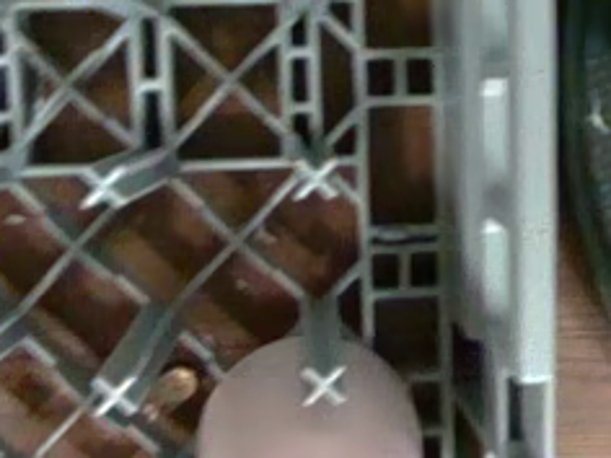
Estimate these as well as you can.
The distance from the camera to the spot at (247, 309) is 31.2 centimeters.
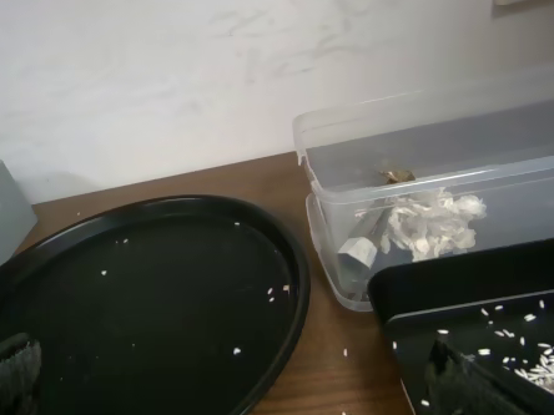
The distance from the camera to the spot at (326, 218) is 30.1 centimeters.
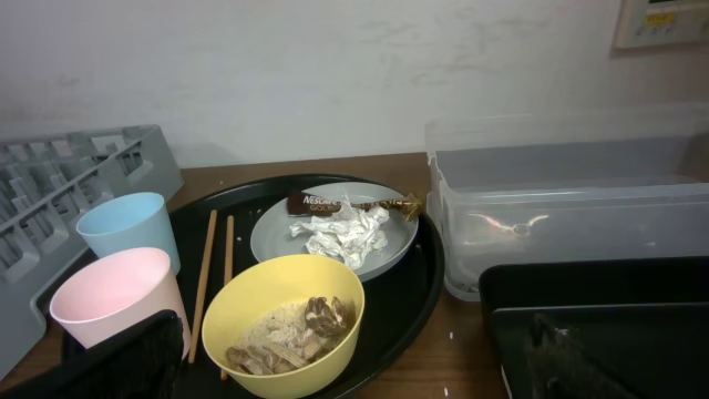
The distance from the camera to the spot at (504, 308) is 30.8 centimeters.
